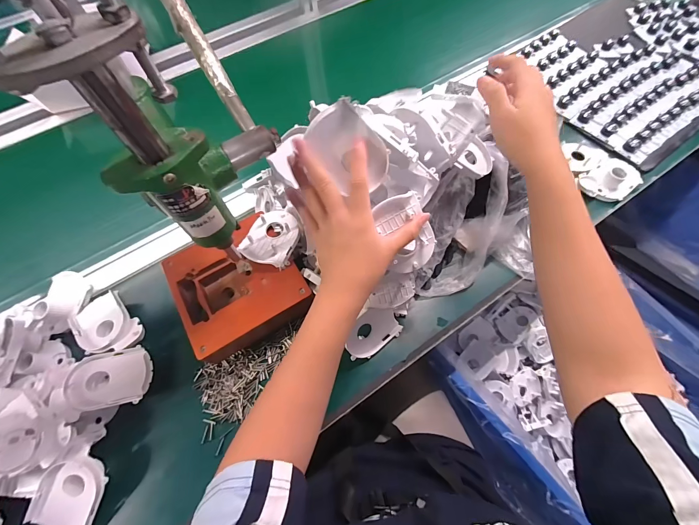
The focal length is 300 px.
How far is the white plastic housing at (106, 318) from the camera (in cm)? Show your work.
Edge pixels: (79, 346), (126, 309)
Physical size ≈ 8.3 cm
Size in pixels = sqrt((126 - 79)^2 + (346 - 309)^2) = 60 px
Distance = focal length * physical size / size in pixels = 300 * 8.3 / 60 = 41.5 cm
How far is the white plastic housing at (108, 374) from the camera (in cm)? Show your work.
Edge pixels: (63, 390), (153, 370)
Physical size ≈ 11.7 cm
Size in pixels = sqrt((153 - 63)^2 + (390 - 370)^2) = 92 px
Distance = focal length * physical size / size in pixels = 300 * 11.7 / 92 = 38.2 cm
